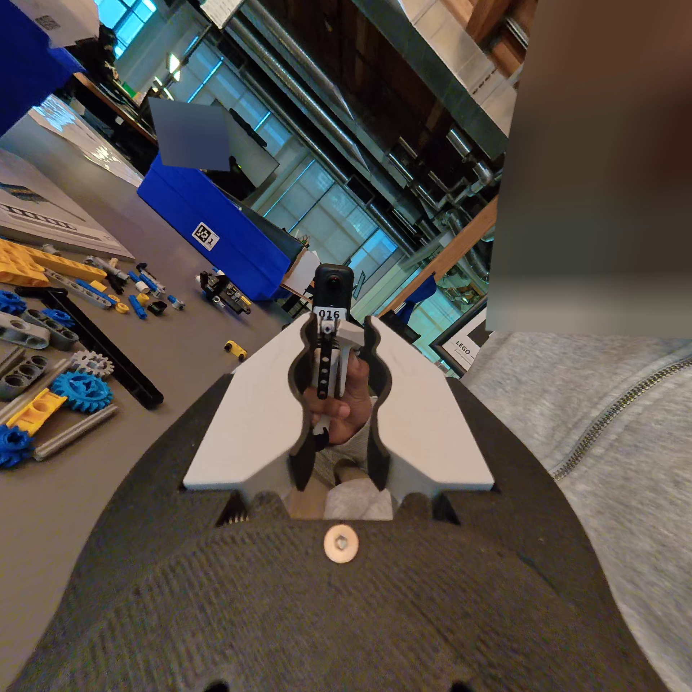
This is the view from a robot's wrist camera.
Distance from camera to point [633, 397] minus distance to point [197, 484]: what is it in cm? It's 11.5 cm farther away.
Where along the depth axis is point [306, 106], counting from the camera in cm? 472.3 cm.
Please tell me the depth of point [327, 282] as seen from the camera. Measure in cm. About 33.3 cm.
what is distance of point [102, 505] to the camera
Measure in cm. The depth is 10.7 cm.
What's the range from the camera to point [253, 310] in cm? Its depth is about 48.9 cm.
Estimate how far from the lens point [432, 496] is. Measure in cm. The camera is 6.4 cm from point [432, 496].
